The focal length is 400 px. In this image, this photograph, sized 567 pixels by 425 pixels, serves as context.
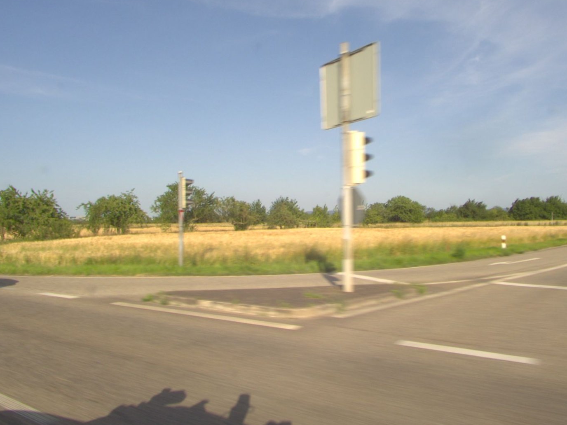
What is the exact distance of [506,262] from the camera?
58.5ft

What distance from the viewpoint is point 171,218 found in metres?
53.9

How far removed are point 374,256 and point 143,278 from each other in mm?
11361

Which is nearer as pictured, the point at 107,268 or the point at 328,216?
the point at 107,268

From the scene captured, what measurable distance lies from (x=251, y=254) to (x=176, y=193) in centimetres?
3703

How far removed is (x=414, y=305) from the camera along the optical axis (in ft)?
26.4

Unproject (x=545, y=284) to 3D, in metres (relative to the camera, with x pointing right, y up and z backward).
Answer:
(7.23, -1.91, -10.92)

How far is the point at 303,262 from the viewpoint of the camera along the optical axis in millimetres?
18645

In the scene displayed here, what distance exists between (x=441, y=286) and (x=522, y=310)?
3342 mm

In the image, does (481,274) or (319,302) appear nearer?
(319,302)

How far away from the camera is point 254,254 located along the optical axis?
19041 mm

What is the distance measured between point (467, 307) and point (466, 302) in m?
0.62

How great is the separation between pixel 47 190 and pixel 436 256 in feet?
128

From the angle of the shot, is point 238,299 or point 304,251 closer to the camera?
point 238,299

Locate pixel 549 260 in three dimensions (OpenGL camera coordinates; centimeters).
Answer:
(1237, -215, -1841)

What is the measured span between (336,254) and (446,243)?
7989mm

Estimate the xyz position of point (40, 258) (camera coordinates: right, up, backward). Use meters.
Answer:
(-11.34, -2.06, -19.14)

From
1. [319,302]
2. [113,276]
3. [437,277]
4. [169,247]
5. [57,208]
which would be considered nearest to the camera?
[319,302]

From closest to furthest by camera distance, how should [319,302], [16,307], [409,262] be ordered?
1. [319,302]
2. [16,307]
3. [409,262]

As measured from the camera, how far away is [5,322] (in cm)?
684

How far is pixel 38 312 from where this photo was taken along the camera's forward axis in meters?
7.82

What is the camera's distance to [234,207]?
5460 centimetres

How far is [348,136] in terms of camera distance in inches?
360
